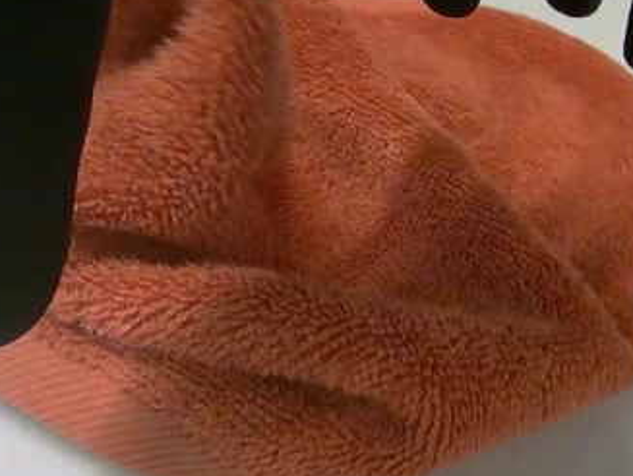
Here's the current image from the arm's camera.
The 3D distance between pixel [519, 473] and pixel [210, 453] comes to 7.2 cm.
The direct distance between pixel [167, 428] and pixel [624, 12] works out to 38.3 cm.
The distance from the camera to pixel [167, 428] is 15.8 cm.
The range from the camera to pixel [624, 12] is 43.1 cm.
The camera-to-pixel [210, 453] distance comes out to 15.8 cm.
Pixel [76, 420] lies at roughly 16.3 cm from the camera.
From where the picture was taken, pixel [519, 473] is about 17.3 cm away.
